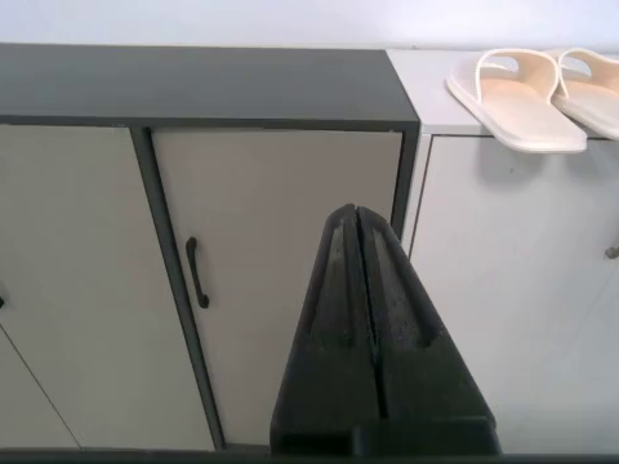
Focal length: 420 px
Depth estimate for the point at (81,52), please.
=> About 48.4 centimetres.
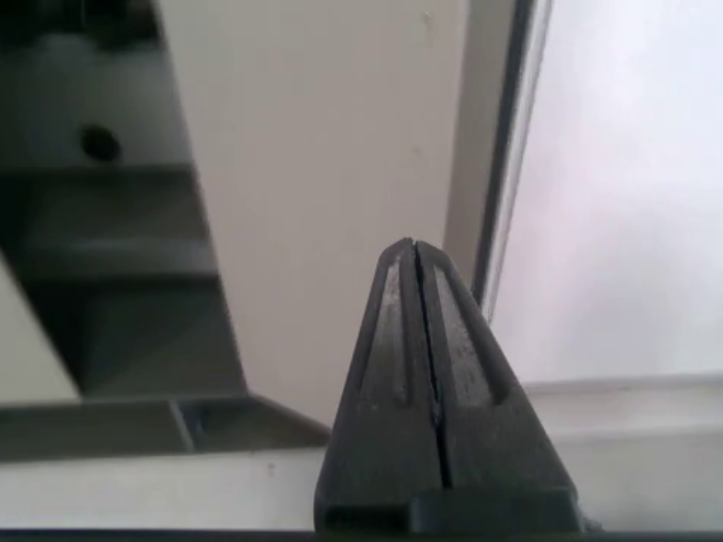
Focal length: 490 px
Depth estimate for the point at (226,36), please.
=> About 29.9 centimetres.
